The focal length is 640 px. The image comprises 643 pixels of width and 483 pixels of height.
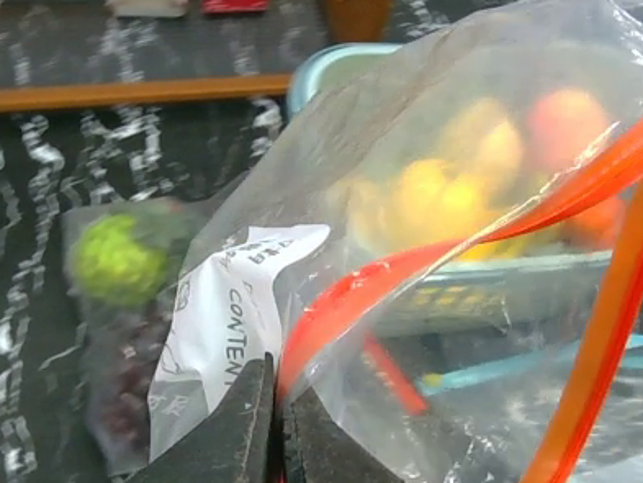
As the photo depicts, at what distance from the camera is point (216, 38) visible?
70.8cm

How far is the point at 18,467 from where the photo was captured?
1.514ft

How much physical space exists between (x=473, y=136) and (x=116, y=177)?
496 mm

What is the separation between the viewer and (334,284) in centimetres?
13.3

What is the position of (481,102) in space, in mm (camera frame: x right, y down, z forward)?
(41, -35, 169)

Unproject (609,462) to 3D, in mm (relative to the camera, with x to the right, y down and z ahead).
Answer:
(243, 187, 538)

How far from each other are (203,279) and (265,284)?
0.064ft

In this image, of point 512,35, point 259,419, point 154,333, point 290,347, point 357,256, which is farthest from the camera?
point 154,333

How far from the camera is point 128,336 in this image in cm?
45.1

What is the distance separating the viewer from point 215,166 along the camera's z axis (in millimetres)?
625

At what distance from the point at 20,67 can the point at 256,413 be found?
0.65 metres

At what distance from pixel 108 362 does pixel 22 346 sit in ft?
0.35

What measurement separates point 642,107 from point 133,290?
15.79 inches

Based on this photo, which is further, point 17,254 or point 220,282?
point 17,254

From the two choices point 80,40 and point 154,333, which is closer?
point 154,333

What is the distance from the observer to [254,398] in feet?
0.38

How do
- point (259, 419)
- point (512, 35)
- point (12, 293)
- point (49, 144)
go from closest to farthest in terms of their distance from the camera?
1. point (259, 419)
2. point (512, 35)
3. point (12, 293)
4. point (49, 144)

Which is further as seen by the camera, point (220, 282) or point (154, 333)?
point (154, 333)

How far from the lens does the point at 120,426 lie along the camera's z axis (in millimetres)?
433

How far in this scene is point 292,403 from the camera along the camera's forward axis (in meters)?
0.12

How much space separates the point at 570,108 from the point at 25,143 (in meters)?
0.57

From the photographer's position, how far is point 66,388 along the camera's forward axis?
49.7 cm

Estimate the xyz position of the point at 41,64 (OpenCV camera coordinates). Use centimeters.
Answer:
(-28.6, -18.0, 65.4)
